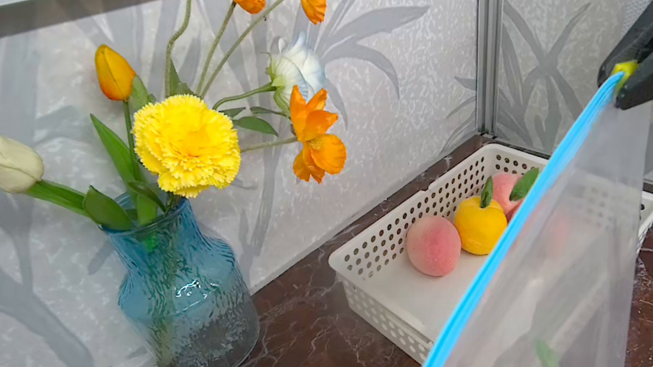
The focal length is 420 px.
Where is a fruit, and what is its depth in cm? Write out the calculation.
Position in the image: (433, 241)
Endpoints: (405, 240), (459, 250)
Size in pixels = √((459 - 405)² + (250 - 240)²) = 55 px
Actual size ≈ 7.0 cm
Distance = focal length · actual size / size in pixels = 420 · 7.0 / 55 = 53.5 cm
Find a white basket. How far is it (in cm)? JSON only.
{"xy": [383, 272], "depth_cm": 57.7}
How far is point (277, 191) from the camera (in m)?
0.619
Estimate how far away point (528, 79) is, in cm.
84.2
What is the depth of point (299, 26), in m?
0.563
